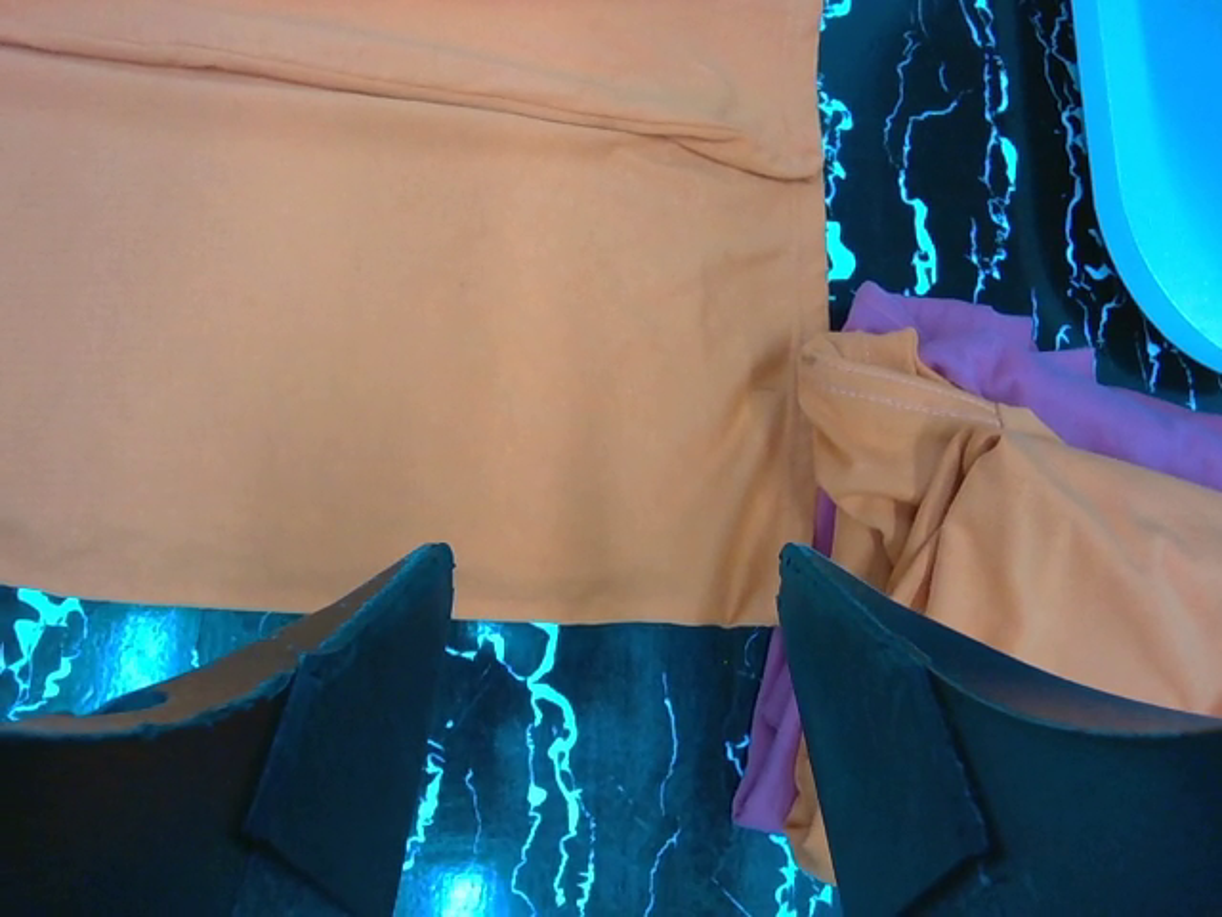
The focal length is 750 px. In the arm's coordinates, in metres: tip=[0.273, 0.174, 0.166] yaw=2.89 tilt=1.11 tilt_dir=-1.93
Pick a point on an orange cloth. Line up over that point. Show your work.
Orange cloth: pixel (375, 277)
Where the gripper would land: (538, 601)
Gap right in the picture ~ -0.069 m
Gap up in the picture ~ 0.129 m
Picture right, in the arm's axes = (cos(yaw), sin(yaw)) = (cos(2.89), sin(2.89)) = (-0.969, 0.249)
Picture up, in the arm's axes = (-sin(yaw), cos(yaw)) = (-0.249, -0.969)
Move = gap right * picture right + gap up * picture up = -0.069 * (-0.969, 0.249) + 0.129 * (-0.249, -0.969) = (0.035, -0.142) m
Target = tip + move = (0.273, 0.174) + (0.035, -0.142) = (0.308, 0.032) m
Distance to move = sqrt(0.035**2 + (-0.142)**2) = 0.146 m
Lined up before moving (within 0.02 m)? 0.146 >= 0.02, so no
